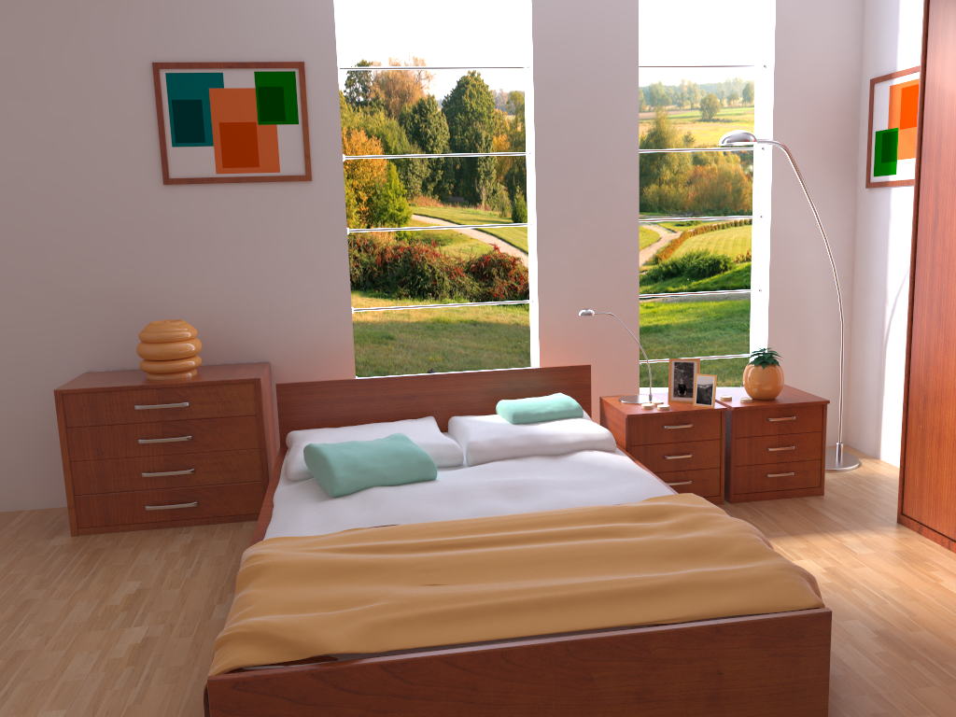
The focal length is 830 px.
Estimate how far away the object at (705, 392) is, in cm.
349.7
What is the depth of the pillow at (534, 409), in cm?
358.3
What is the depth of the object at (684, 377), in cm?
358.9
